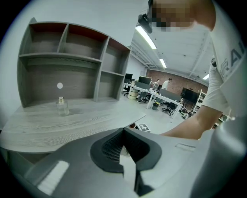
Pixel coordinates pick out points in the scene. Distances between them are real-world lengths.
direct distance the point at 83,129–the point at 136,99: 134.9 inches.
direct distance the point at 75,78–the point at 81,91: 4.9 inches.
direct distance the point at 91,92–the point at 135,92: 111.0 inches.
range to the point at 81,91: 18.4 inches.
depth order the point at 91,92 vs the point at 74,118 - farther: The point at 91,92.
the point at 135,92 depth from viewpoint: 124.6 inches.
